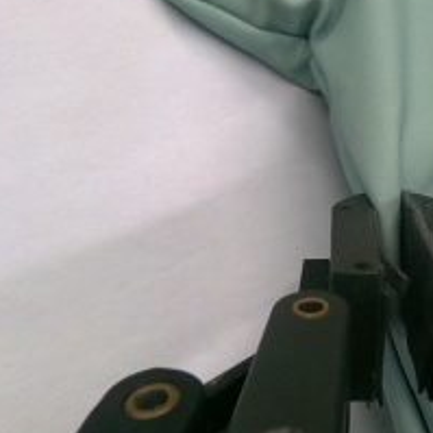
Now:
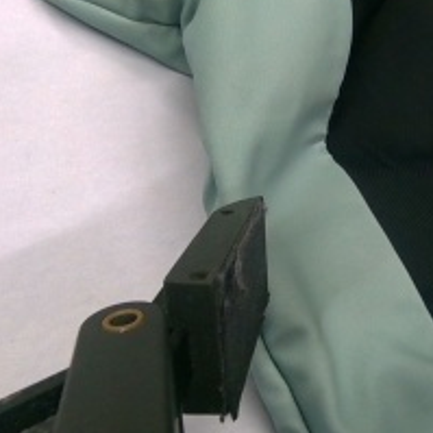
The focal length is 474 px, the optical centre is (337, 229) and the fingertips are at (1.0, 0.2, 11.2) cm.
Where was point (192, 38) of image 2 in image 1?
[328, 55]
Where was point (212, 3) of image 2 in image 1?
[359, 12]
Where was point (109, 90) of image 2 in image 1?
[226, 98]
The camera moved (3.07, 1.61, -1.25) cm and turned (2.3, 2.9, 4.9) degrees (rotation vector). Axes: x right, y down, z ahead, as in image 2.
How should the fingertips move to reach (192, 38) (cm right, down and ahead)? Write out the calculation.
In image 1: (328, 55)
Lens distortion: small
Corrected for the turn = (328, 55) rotated by (-2.3, -2.9, -4.9) degrees = (290, 78)
Shift in x = 290 - 192 = 98 px
Pixels from centre = 290 - 337 = -47 px
Depth = (focal length * move right - pixels from centre * move ahead) / shift = (474 * 3.07 - (-47) * (-1.25)) / 98 = (1455.18 - 58.75) / 98 = 1396.43 / 98 = 14.2 cm
Right of the camera = (x - centre x) * depth / focal length = (192 - 337) * 14.2 / 474 = -4.3 cm
Down from the camera = (y - centre y) * depth / focal length = (38 - 229) * 14.2 / 474 = -5.7 cm
Offset = (right, down, depth) - fingertips = (-4.3, -5.7, 14.2) - (1.0, 0.2, 11.2) = (-5.3, -5.9, 3.0) cm
Would the fingertips close on that exact spot? no
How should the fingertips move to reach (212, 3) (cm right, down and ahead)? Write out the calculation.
In image 1: (359, 12)
Lens distortion: small
Corrected for the turn = (359, 12) rotated by (-2.3, -2.9, -4.9) degrees = (317, 35)
Shift in x = 317 - 212 = 105 px
Pixels from centre = 317 - 337 = -20 px
Depth = (focal length * move right - pixels from centre * move ahead) / shift = (474 * 3.07 - (-20) * (-1.25)) / 105 = (1455.18 - 25) / 105 = 1430.18 / 105 = 13.6 cm
Right of the camera = (x - centre x) * depth / focal length = (212 - 337) * 13.6 / 474 = -3.6 cm
Down from the camera = (y - centre y) * depth / focal length = (3 - 229) * 13.6 / 474 = -6.5 cm
Offset = (right, down, depth) - fingertips = (-3.6, -6.5, 13.6) - (1.0, 0.2, 11.2) = (-4.6, -6.7, 2.4) cm
Would the fingertips close on that exact spot? no
